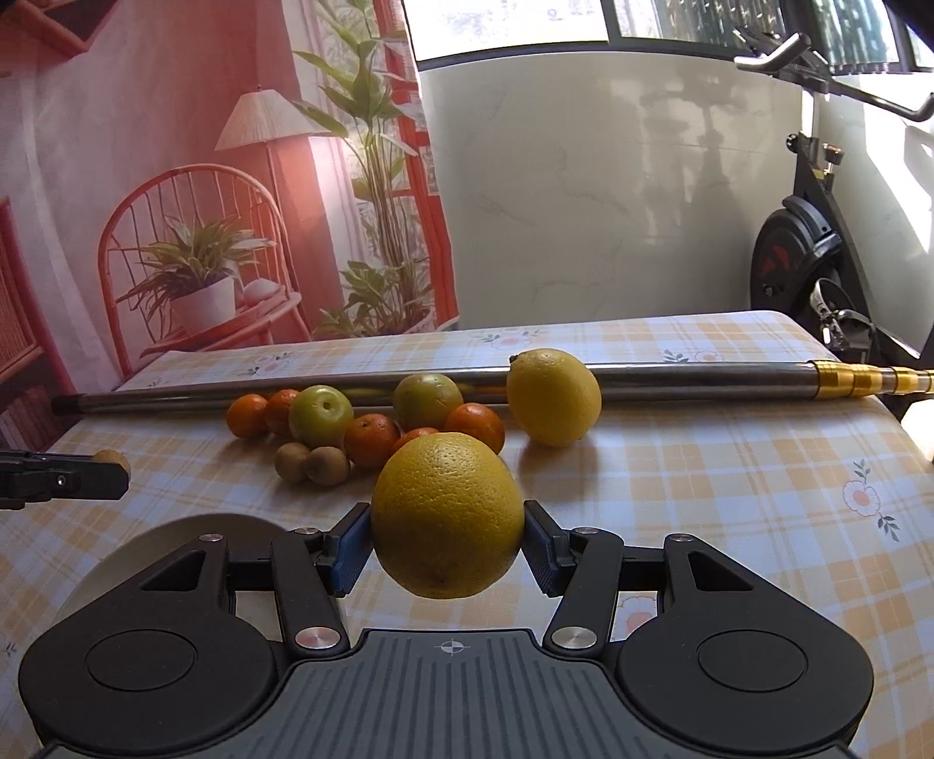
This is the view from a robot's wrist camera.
breadth of the large yellow lemon - 4.4 cm
